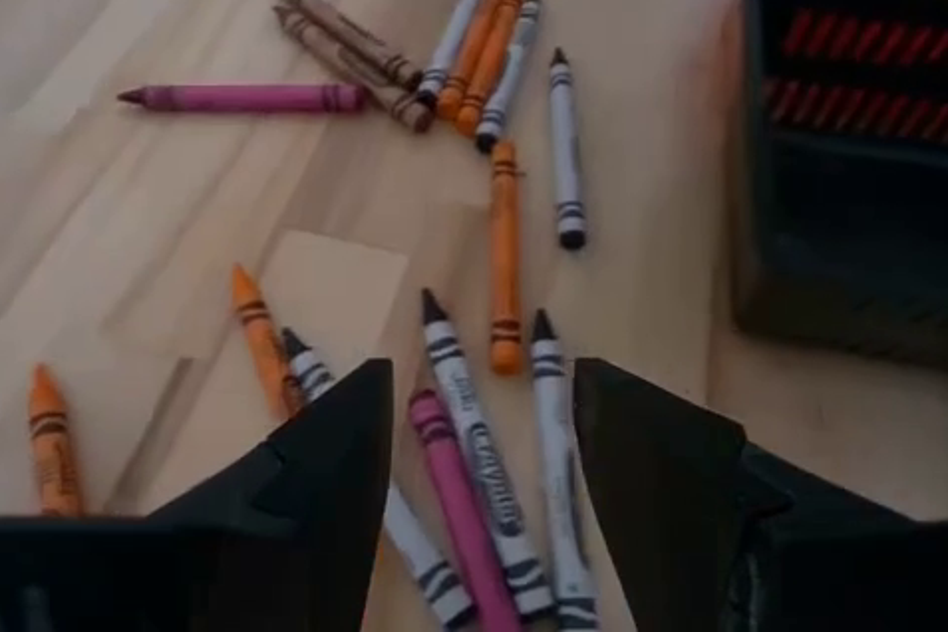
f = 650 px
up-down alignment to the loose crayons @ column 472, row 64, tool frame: 49 millimeters up
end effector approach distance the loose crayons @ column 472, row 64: 159 millimeters
